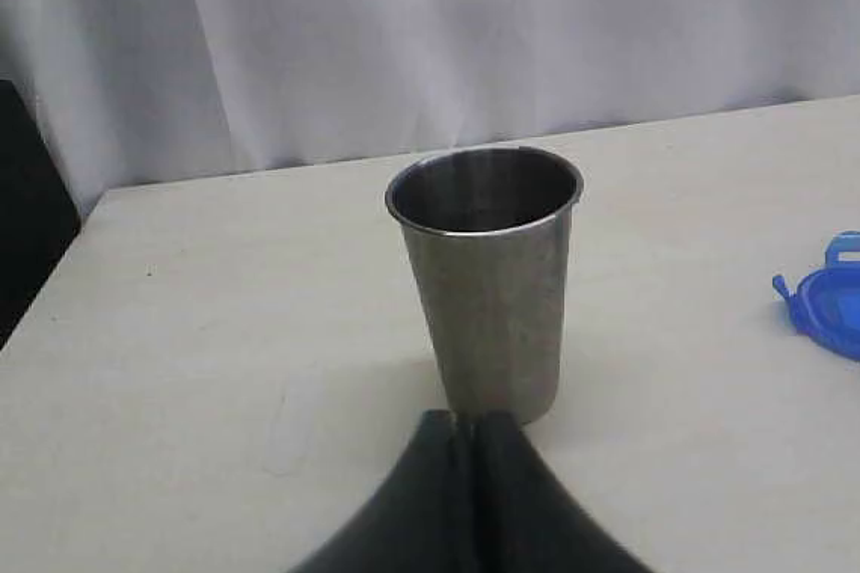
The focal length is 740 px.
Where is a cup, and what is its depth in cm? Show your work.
Pixel: (480, 211)
Endpoints: (456, 411), (489, 148)
Span in pixels = sqrt((489 - 456)**2 + (411 - 148)**2) = 265 px
Physical span ~ 13.3 cm
Depth = focal length * physical span / span in pixels = 740 * 13.3 / 265 = 37.1 cm
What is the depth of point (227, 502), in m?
0.352
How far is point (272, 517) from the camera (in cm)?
34.3
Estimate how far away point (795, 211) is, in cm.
52.1
